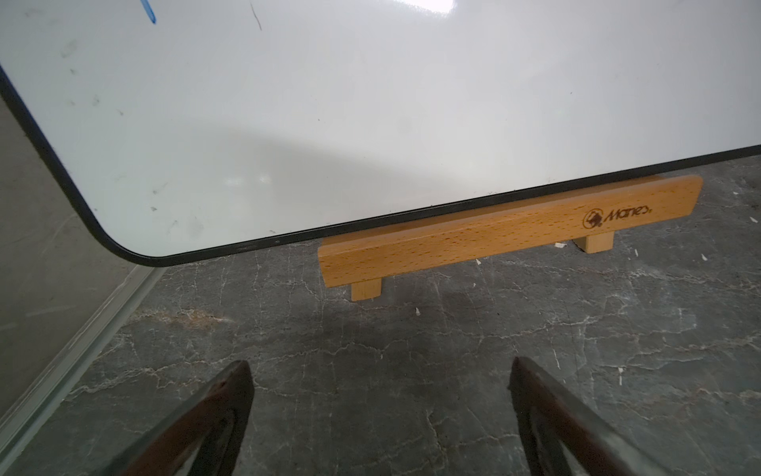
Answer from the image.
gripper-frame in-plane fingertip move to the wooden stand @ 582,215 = 10.0 centimetres right, 3.4 centimetres up
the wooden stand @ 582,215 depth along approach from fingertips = 5.7 centimetres
